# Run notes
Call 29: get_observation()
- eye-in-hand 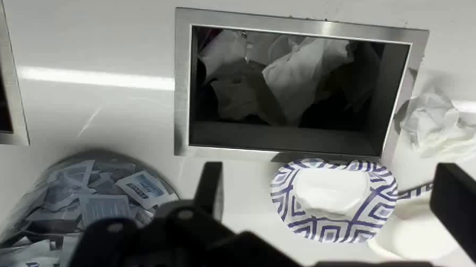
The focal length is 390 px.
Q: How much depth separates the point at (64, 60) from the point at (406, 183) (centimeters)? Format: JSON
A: {"estimate_cm": 8.2}
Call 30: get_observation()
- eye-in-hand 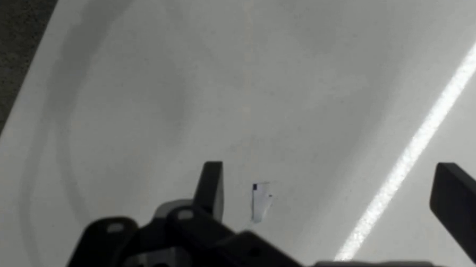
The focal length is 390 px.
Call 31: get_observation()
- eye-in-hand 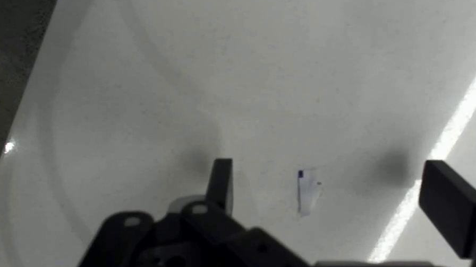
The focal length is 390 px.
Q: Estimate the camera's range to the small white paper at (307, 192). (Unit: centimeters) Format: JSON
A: {"estimate_cm": 17.4}
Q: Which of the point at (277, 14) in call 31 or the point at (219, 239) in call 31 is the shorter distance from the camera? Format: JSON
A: {"estimate": "point at (219, 239) in call 31"}
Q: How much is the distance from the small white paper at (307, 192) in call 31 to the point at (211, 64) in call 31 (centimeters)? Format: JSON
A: {"estimate_cm": 7.1}
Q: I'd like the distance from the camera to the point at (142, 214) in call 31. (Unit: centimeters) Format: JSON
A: {"estimate_cm": 11.5}
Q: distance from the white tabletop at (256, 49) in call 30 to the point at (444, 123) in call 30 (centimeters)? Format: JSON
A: {"estimate_cm": 10.2}
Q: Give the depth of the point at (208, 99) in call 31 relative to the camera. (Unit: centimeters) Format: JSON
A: {"estimate_cm": 16.8}
